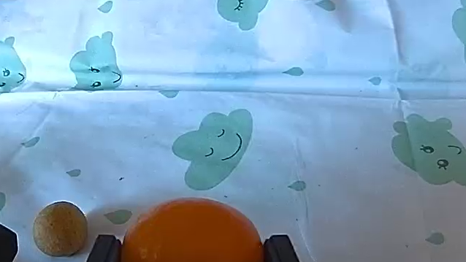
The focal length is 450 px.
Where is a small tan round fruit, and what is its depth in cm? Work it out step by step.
Pixel: (59, 227)
Edges: (60, 201), (60, 257)
Apparent span = 257 - 201 = 56 px
Actual span ≈ 2.6 cm
Depth = focal length · actual span / apparent span = 450 · 2.6 / 56 = 20.9 cm
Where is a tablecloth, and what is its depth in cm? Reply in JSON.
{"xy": [329, 139], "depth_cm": 24.3}
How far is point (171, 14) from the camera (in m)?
0.33
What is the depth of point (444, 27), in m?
0.26
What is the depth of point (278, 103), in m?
0.28
